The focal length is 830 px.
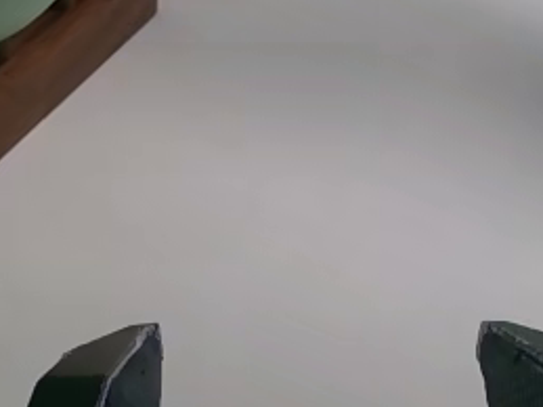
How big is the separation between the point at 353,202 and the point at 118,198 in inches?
2.61

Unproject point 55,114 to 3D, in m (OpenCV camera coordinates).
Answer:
(-0.066, -0.027, 0.255)

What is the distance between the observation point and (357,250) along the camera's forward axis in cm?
22.3

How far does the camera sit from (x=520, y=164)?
0.263 m

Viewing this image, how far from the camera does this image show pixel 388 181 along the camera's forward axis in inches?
9.76

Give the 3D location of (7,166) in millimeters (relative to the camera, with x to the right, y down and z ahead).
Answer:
(-75, -10, 233)

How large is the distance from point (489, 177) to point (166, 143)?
0.323 ft

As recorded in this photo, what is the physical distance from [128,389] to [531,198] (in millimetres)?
191

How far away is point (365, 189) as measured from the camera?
0.800ft

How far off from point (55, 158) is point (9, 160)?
0.042 feet

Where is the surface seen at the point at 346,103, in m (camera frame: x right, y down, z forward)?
(0.025, -0.032, 0.278)

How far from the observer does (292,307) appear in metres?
0.204

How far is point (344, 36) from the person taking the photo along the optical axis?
31.2cm

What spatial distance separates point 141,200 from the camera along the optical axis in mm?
229

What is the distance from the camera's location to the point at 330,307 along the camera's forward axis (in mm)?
205

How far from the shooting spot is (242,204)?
0.232 meters
